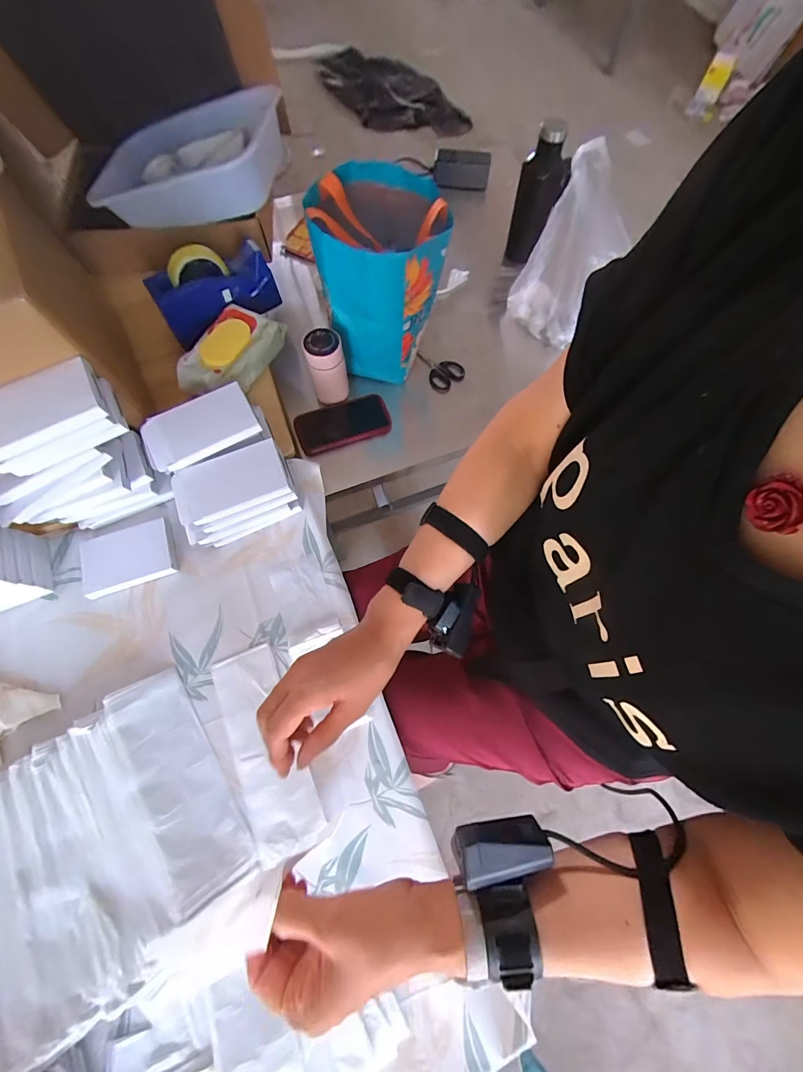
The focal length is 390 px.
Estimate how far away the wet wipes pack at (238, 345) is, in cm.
67.8
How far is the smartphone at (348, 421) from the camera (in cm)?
72.2
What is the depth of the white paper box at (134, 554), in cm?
58.2
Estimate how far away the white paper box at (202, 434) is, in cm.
57.3
